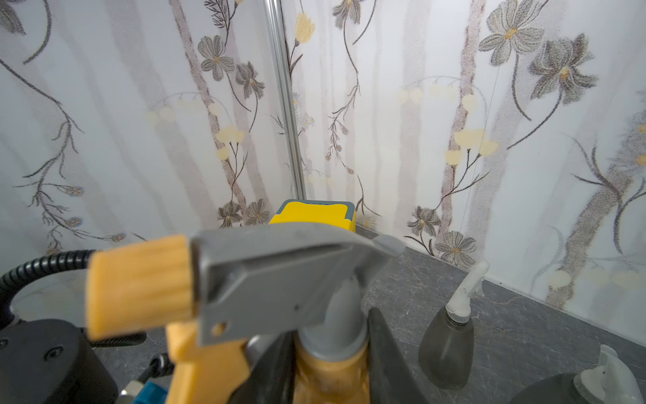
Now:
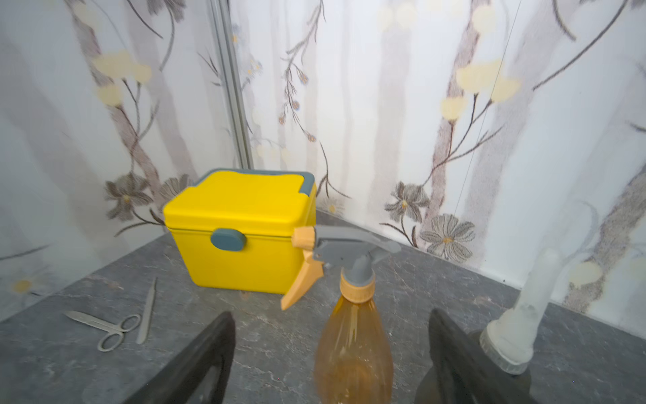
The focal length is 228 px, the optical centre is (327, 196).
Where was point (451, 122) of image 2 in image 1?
[453, 167]
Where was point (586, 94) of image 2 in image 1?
[542, 154]
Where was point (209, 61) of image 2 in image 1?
[277, 118]
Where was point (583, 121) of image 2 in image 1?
[543, 172]
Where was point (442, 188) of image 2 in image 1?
[450, 212]
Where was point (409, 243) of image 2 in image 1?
[427, 252]
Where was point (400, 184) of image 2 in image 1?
[418, 207]
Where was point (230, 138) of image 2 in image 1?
[289, 169]
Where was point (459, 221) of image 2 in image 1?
[464, 237]
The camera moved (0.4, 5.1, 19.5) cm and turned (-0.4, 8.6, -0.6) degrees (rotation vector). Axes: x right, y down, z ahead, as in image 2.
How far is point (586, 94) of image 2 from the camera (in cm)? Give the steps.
Match in image 1: (542, 154)
Lens distortion: small
Without the rotation = (542, 154) rotated by (0.4, -8.6, 0.6) degrees = (486, 159)
Disparity in x = 486 - 586 = -100 px
Pixels from centre = 486 - 327 = 159 px
Depth = (focal length · move right - pixels from centre · move ahead) / disparity = (228 · 0.4 - 159 · 19.5) / (-100) = (91.2 - 3100.5) / (-100) = -3009.3 / (-100) = 30.1 cm
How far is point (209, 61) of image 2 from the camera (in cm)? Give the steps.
Match in image 1: (277, 118)
Lens distortion: small, but non-square pixels can throw off triangulation
Estimated depth ≈ 56.3 cm
